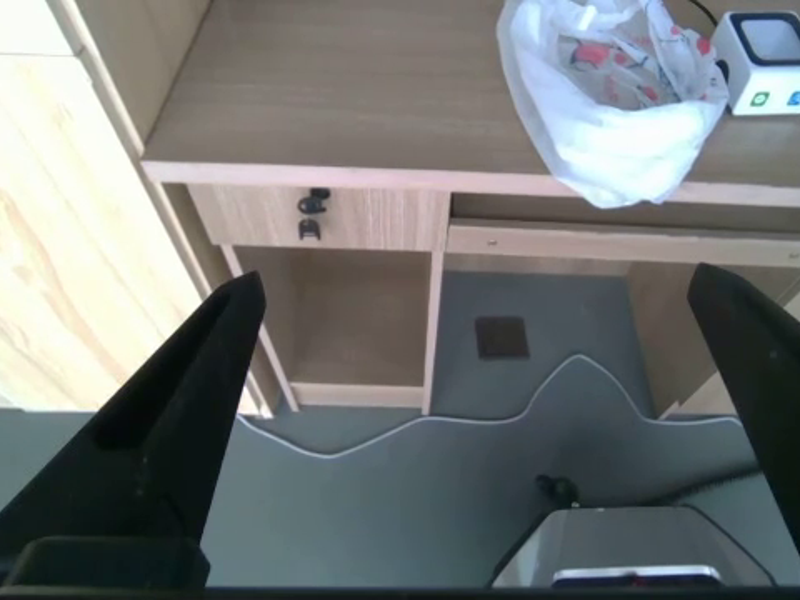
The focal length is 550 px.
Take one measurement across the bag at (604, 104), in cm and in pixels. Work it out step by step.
Actual span ≈ 20.7 cm
Opposite edges: (515, 104), (725, 104)
Span in pixels = 725 - 515 = 210 px
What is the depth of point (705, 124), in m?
0.510
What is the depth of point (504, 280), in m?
1.353
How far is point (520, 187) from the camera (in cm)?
58.5
